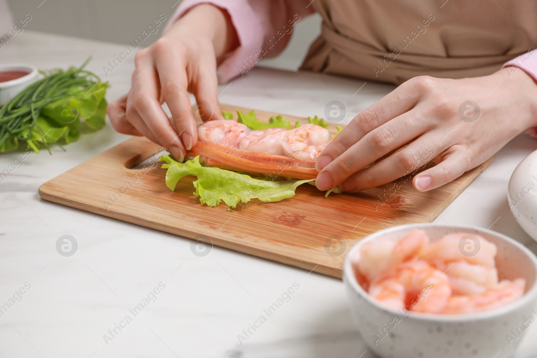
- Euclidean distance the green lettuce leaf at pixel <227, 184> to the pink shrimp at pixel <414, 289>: 22.2 centimetres.
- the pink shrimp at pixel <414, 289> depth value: 38.4 centimetres.
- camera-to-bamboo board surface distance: 52.2 centimetres.
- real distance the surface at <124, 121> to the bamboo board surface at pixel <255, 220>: 19.3 centimetres.
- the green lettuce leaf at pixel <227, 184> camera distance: 56.7 centimetres.
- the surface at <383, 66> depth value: 73.6 centimetres.
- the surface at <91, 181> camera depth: 58.7 centimetres.
